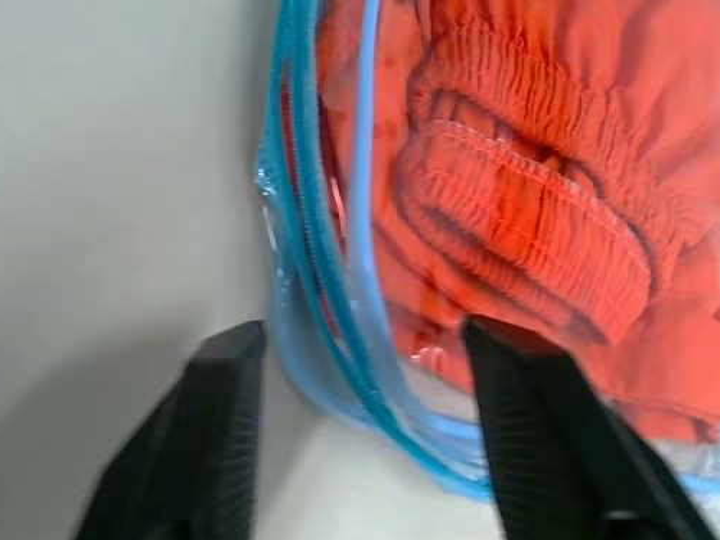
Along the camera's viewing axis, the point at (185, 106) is 12.7 centimetres out.
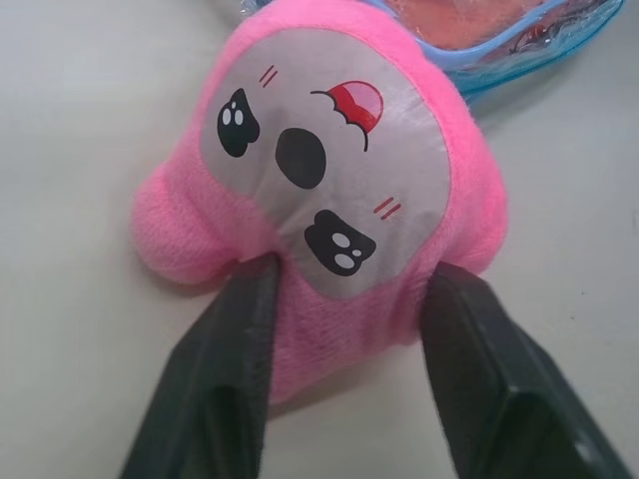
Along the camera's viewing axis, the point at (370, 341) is 9.1 centimetres out.
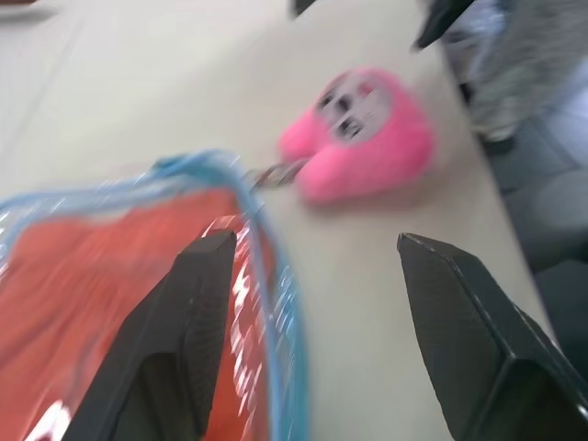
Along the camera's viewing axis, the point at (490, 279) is 7.0 centimetres out.
